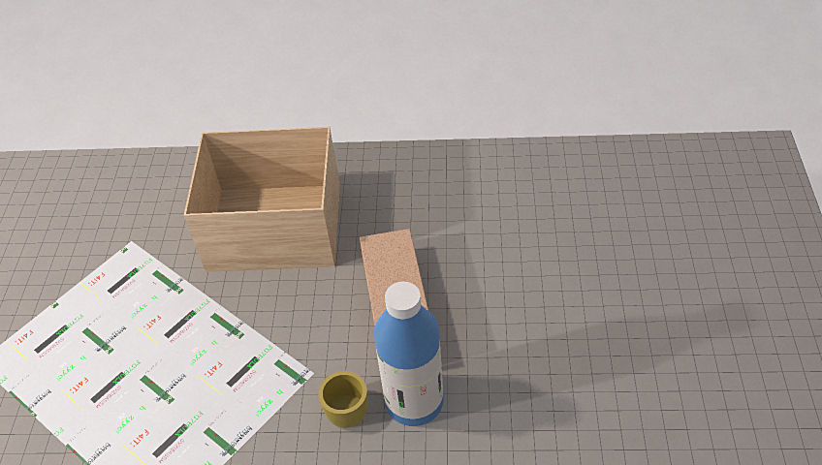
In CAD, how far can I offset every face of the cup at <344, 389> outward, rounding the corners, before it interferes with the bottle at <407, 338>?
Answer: Approximately 0.015 meters.
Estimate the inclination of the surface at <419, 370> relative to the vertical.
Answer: Approximately 0°.
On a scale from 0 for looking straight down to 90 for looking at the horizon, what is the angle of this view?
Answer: Approximately 40°.
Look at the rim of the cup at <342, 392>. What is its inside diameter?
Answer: Approximately 0.039 meters.
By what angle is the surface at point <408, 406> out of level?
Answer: Approximately 90°.
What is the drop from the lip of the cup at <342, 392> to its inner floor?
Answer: Approximately 0.033 meters.
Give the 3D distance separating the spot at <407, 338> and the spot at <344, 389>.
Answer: Approximately 0.152 meters.
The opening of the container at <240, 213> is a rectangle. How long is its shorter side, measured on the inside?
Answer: Approximately 0.123 meters.
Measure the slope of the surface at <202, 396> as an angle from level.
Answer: Approximately 0°.
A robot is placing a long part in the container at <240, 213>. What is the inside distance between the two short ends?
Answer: Approximately 0.143 meters.
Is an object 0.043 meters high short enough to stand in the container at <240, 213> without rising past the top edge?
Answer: Yes.
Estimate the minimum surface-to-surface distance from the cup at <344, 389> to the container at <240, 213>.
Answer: Approximately 0.160 meters.
